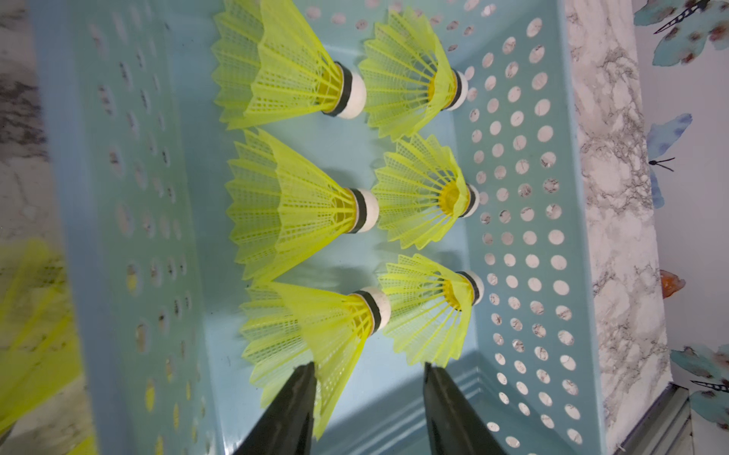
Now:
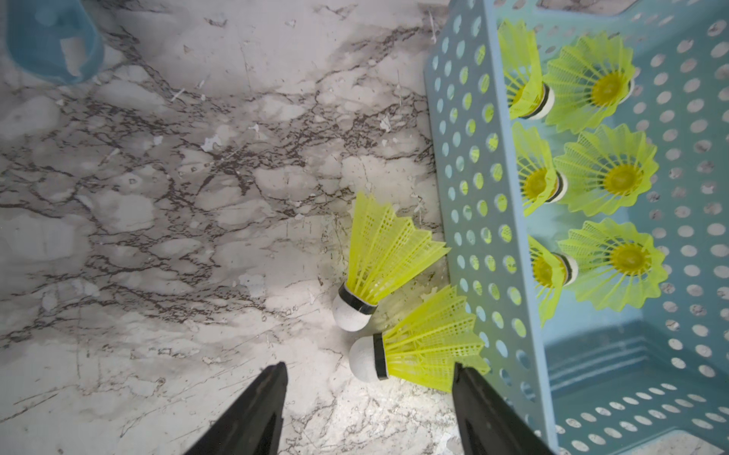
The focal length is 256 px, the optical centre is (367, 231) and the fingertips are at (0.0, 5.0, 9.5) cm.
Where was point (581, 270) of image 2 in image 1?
[405, 310]
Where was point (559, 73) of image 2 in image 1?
[383, 60]
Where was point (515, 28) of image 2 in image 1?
out of view
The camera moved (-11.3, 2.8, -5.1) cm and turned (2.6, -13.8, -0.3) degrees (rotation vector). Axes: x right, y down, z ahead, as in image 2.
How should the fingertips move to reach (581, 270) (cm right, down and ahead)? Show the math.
Same point in image 1: (405, 310)
Lens distortion: small
Corrected for the turn = (405, 310) rotated by (-2.6, 13.8, 0.3) degrees = (472, 329)
Parallax in x = 472 - 581 = -109 px
Pixels from centre = 472 - 367 = 105 px
Depth = (focal length · move right - pixels from centre · move ahead) / parallax = (256 · (-11.3) - 105 · (-5.1)) / (-109) = (-2892.8 - (-535.5)) / (-109) = -2357.3 / (-109) = 21.6 cm
Right of the camera ≈ 18.1 cm
Down from the camera ≈ 3.1 cm
From the fingertips = (right, down, depth) - fingertips = (18.1, 3.1, 21.6) - (0.0, 5.0, 9.5) = (18.1, -1.9, 12.1) cm
If I closed now, would that point be between the fingertips? no
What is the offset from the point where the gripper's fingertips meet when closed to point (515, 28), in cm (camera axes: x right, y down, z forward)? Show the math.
Same point in image 1: out of view, so can't triangulate
Depth by eye ≈ 16.5 cm
Right of the camera ≈ 9.5 cm
Down from the camera ≈ -12.3 cm
From the fingertips = (right, down, depth) - fingertips = (9.5, -12.3, 16.5) - (0.0, 5.0, 9.5) = (9.5, -17.3, 7.0) cm
If I closed now, would that point be between the fingertips? no
